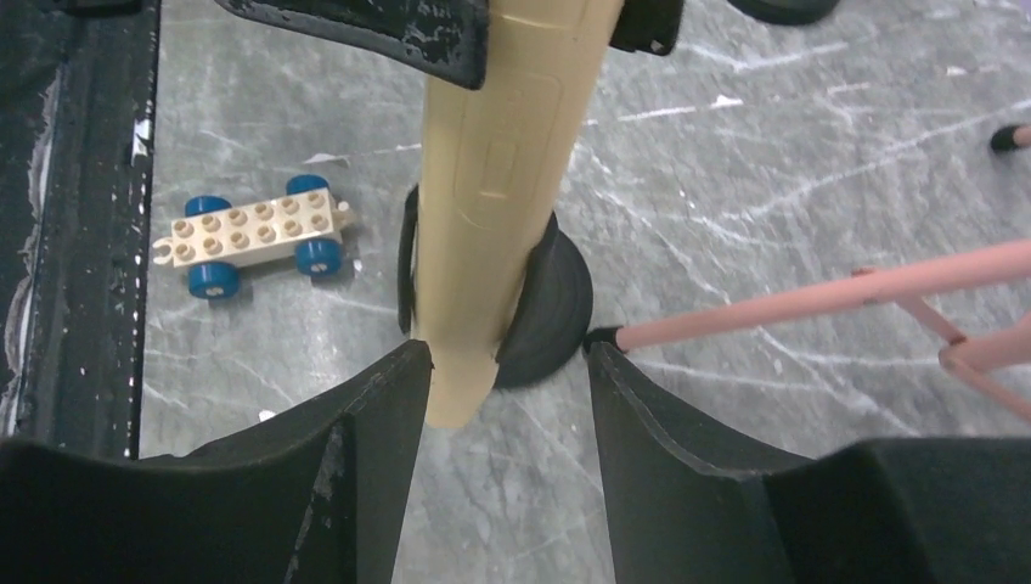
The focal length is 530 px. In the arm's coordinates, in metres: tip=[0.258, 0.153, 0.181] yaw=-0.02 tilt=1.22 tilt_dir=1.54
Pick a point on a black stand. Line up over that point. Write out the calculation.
Black stand: pixel (548, 325)
Going straight down, the gripper lands at: (504, 423)
Gap right in the image ≈ 0.026 m
Gap up in the image ≈ 0.058 m
Image right, in the arm's axes = (cos(yaw), sin(yaw)) = (cos(-0.02), sin(-0.02)) = (1.000, -0.020)
Image up, in the arm's axes = (-sin(yaw), cos(yaw)) = (0.020, 1.000)
Move = gap right * image right + gap up * image up = 0.026 * (1.000, -0.020) + 0.058 * (0.020, 1.000) = (0.027, 0.057) m
New position = tip + move = (0.258, 0.153) + (0.027, 0.057) = (0.285, 0.210) m
Distance to move = sqrt(0.027^2 + 0.057^2) = 0.063 m
Lined up to begin with (within 0.02 m)? 0.063 >= 0.02, so no
